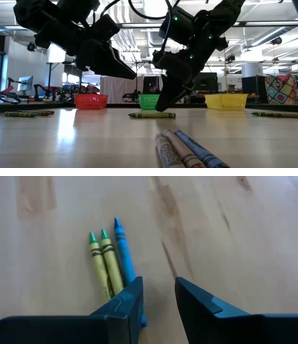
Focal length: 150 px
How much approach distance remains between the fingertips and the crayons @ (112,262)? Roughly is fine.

About 2 cm along the axis.

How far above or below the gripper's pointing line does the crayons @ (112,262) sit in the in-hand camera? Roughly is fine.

Should be 1 cm up.

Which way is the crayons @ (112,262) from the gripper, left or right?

Left for the crayons @ (112,262).

